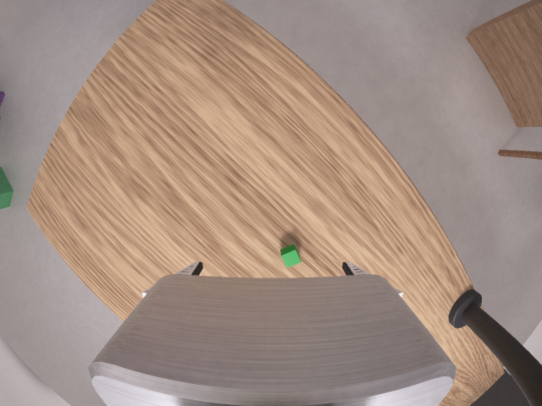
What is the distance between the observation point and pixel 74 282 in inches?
49.28

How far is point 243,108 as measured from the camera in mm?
282

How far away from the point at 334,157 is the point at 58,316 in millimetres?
2451

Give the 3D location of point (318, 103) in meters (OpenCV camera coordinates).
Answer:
(0.060, -0.127, 0.282)

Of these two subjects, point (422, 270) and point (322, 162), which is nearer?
point (322, 162)

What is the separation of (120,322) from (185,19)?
71.29 inches

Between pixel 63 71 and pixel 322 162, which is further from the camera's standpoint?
pixel 63 71

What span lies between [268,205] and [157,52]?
10.63 inches

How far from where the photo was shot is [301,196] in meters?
0.305

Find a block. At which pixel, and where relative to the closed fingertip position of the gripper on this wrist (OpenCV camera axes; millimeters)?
[290,255], offset (24, 25, 143)

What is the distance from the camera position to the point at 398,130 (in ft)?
3.621

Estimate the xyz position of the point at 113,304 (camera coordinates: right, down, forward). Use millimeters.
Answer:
(-284, 184, 336)

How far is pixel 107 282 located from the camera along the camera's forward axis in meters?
0.327

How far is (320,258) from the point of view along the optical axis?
1.058ft

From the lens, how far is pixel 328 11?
3.180ft

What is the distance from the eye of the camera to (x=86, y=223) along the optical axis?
12.07 inches

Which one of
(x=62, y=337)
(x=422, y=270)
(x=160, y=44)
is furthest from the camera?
(x=62, y=337)

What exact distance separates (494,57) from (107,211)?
2.101 meters
